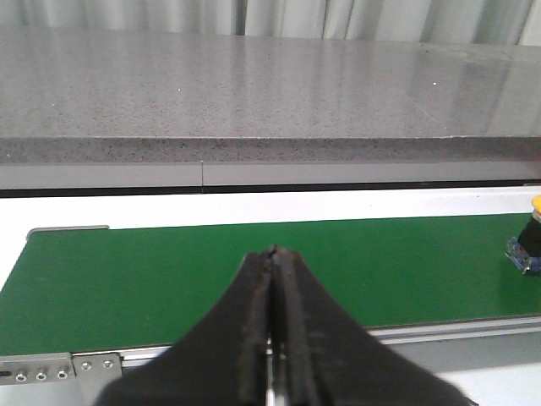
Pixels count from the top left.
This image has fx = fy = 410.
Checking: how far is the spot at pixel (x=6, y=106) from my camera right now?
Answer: approximately 61.3 centimeters
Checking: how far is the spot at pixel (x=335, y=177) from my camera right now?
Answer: approximately 65.2 centimeters
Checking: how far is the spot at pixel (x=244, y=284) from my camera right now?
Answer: approximately 9.7 centimeters
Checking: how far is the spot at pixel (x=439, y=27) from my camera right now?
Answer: approximately 121.5 centimeters
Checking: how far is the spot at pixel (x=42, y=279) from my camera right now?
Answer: approximately 37.3 centimeters
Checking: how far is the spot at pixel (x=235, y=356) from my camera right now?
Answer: approximately 6.6 centimeters
